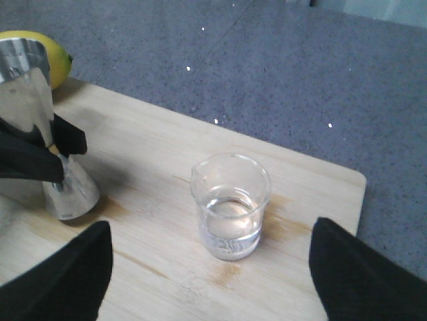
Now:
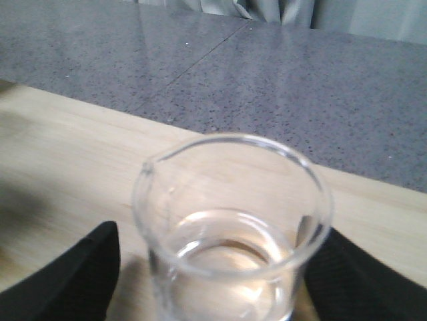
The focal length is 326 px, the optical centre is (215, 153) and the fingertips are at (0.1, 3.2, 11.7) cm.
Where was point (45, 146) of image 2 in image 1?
[118, 135]
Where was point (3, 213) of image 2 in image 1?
[107, 180]
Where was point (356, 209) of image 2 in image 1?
[307, 180]
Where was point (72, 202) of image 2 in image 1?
[144, 174]
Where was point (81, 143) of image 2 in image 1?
[141, 133]
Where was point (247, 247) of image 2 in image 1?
[240, 202]
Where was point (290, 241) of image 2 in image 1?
[258, 201]
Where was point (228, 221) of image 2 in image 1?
[230, 190]
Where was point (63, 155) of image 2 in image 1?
[131, 142]
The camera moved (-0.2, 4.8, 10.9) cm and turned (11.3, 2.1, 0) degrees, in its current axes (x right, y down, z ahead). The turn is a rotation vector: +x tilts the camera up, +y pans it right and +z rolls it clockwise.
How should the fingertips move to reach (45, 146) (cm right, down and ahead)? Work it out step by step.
Match in image 1: (118, 135)
Lens distortion: small
With the camera's turn undone = (118, 135) rotated by (-11.3, -2.1, 0) degrees = (104, 200)
Parallax in x = 104 − 45 = 59 px
Pixels from centre = 104 − 215 = -111 px
Depth = (focal length × move right − pixels from centre × move ahead) / parallax = (326 × (-0.2) − (-111) × 10.9) / 59 = (-65.2 − (-1209.9)) / 59 = 1144.7 / 59 = 19.4 cm
Right of the camera = (x − centre x) × depth / focal length = (45 − 215) × 19.4 / 326 = -10.1 cm
Down from the camera = (y − centre y) × depth / focal length = (146 − 153) × 19.4 / 326 = -0.4 cm
Offset = (right, down, depth) − fingertips = (-10.1, -0.4, 19.4) − (0.1, 3.2, 11.7) = (-10.2, -3.6, 7.7) cm
Is that point where the fingertips would close? no
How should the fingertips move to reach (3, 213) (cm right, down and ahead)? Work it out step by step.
Match in image 1: (107, 180)
Lens distortion: small
With the camera's turn undone = (107, 180) rotated by (-11.3, -2.1, 0) degrees = (89, 248)
Parallax in x = 89 − 3 = 86 px
Pixels from centre = 89 − 215 = -126 px
Depth = (focal length × move right − pixels from centre × move ahead) / parallax = (326 × (-0.2) − (-126) × 10.9) / 86 = (-65.2 − (-1373.4)) / 86 = 1308.2 / 86 = 15.2 cm
Right of the camera = (x − centre x) × depth / focal length = (3 − 215) × 15.2 / 326 = -9.9 cm
Down from the camera = (y − centre y) × depth / focal length = (213 − 153) × 15.2 / 326 = 2.8 cm
Offset = (right, down, depth) − fingertips = (-9.9, 2.8, 15.2) − (0.1, 3.2, 11.7) = (-10.0, -0.4, 3.5) cm
Is that point where the fingertips would close? no
